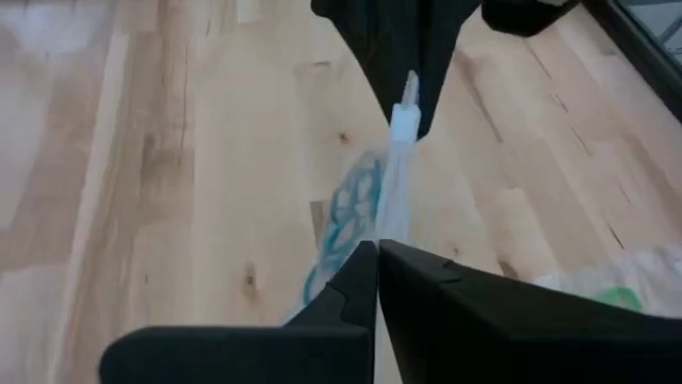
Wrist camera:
> Does the point at (624, 126) lie beyond 10 cm of the camera?
yes
> which one closer to camera, the point at (476, 260) or the point at (319, 47)?
the point at (476, 260)
> Please tell me the depth of the point at (9, 161) as seen from the camera. Report lengths in centimeters. A rough figure will do.
approximately 29 cm
> Check which of the point at (201, 256) and the point at (308, 41) is farther from the camera.
the point at (308, 41)
> Report the depth value at the point at (218, 99). Report lengths in centimeters. A rough figure will do.
approximately 32 cm
